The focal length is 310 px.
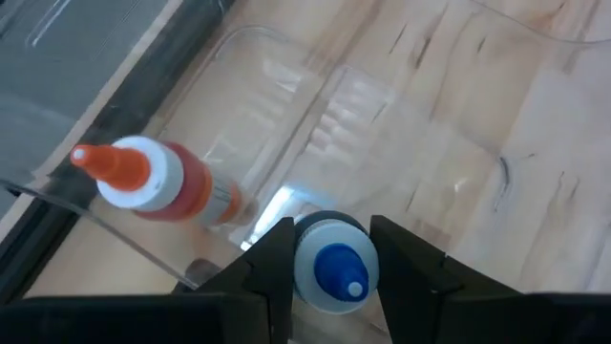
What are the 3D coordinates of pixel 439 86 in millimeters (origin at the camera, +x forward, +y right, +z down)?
(223, 96, -64)

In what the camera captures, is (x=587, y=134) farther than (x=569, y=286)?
Yes

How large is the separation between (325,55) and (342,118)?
5.0 cm

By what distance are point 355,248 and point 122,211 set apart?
0.18 m

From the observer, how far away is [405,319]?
0.247 ft

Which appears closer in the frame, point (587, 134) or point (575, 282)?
point (575, 282)

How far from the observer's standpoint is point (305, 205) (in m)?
0.21

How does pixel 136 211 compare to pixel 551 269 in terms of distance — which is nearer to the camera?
pixel 136 211

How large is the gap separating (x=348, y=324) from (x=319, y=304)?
0.397 feet

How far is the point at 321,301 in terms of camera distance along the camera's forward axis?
3.38 inches

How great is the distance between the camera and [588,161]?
21.1cm

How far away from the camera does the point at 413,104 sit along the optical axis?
0.22 meters

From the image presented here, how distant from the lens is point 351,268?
0.258 ft

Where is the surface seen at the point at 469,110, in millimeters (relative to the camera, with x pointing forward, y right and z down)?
(219, 116, -46)

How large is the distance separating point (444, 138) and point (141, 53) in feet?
0.70

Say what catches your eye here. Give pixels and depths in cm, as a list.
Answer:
- orange-capped bottle (157,182): 10.8 cm
- blue cap (330,272): 8.0 cm

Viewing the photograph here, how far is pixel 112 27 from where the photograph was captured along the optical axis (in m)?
0.17

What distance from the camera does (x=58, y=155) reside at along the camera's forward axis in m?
0.19
